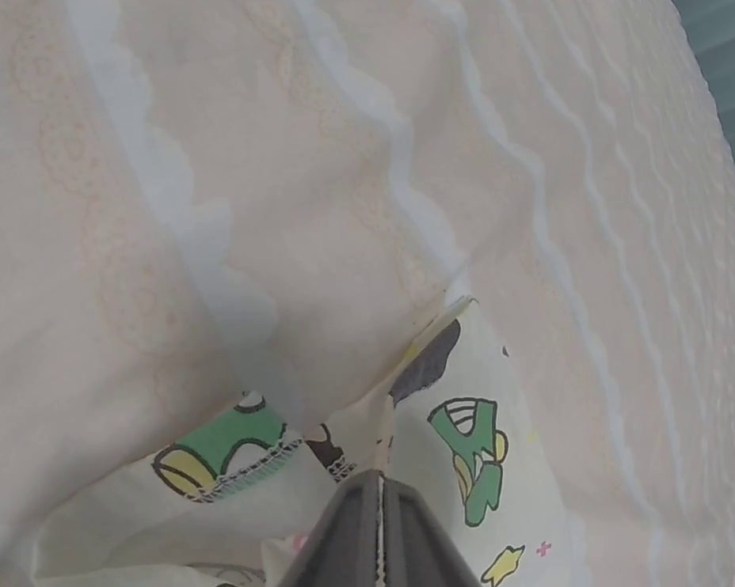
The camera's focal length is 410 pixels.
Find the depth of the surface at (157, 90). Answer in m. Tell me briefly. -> Seen from the camera, the surface at (157, 90) lies at a depth of 0.103 m.
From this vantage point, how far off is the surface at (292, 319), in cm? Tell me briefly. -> The surface at (292, 319) lies at roughly 11.8 cm from the camera.
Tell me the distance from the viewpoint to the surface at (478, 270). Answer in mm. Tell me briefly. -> The surface at (478, 270) appears at a camera distance of 163 mm.
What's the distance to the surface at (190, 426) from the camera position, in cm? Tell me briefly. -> The surface at (190, 426) is at a depth of 10.0 cm.
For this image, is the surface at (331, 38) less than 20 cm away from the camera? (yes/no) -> yes
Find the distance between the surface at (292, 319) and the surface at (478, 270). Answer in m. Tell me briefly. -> Straight-line distance, the surface at (292, 319) to the surface at (478, 270): 0.082 m.
